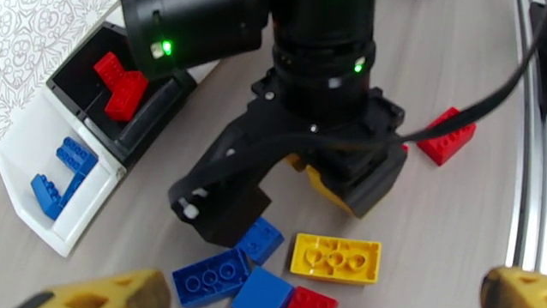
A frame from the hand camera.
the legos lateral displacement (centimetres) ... right: 1.2
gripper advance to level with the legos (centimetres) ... 12.2
